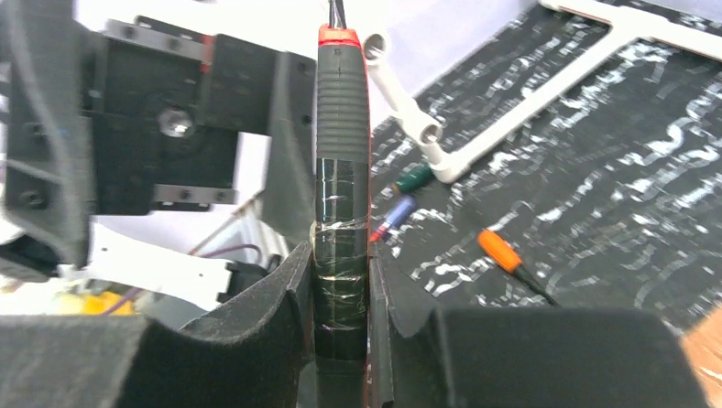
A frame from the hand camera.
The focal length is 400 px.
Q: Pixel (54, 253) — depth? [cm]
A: That's 47.1 cm.
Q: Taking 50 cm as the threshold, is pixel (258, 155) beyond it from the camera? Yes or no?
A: Yes.
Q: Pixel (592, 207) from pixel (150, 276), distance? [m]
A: I get 0.573 m.
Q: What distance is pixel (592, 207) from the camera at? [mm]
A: Looks like 504 mm.
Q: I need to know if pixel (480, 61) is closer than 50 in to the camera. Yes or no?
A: Yes.
